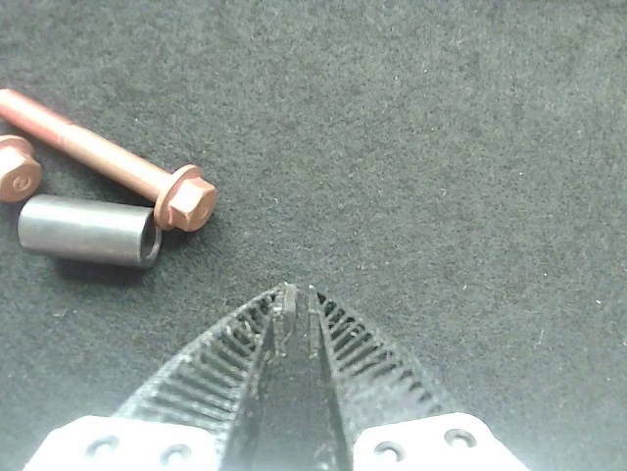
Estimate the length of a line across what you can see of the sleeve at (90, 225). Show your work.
Real span ≈ 1.9 cm
Edge pixels: (86, 261), (93, 200)
Apparent span = sqrt((93 - 86)^2 + (261 - 200)^2) = 61 px
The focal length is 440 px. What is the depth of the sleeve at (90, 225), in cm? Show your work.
Distance from the camera = focal length * real span / apparent span = 440 * 1.9 / 61 = 13.7 cm
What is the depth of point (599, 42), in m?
0.164
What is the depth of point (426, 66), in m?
0.164
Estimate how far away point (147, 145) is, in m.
0.160
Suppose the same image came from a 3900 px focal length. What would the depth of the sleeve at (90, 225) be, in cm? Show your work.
Distance from the camera = focal length * real span / apparent span = 3900 * 1.9 / 61 = 121.5 cm
